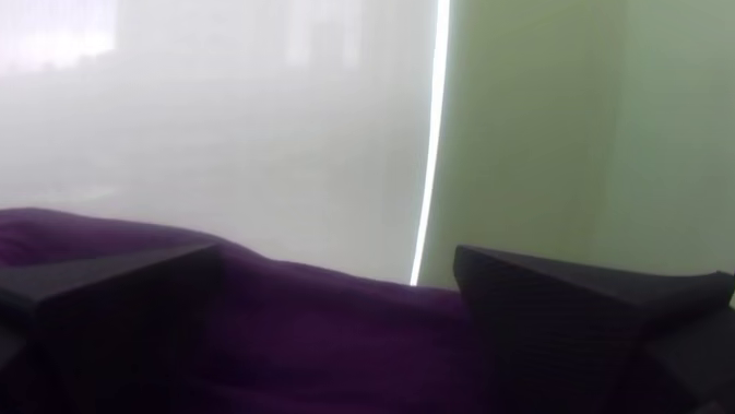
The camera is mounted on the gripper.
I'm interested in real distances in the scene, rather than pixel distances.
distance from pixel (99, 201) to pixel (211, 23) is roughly 8.9 inches
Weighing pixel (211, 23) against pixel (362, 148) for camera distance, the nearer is pixel (211, 23).
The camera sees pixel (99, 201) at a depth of 12.7 inches.
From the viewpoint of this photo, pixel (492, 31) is 19.6 inches away.
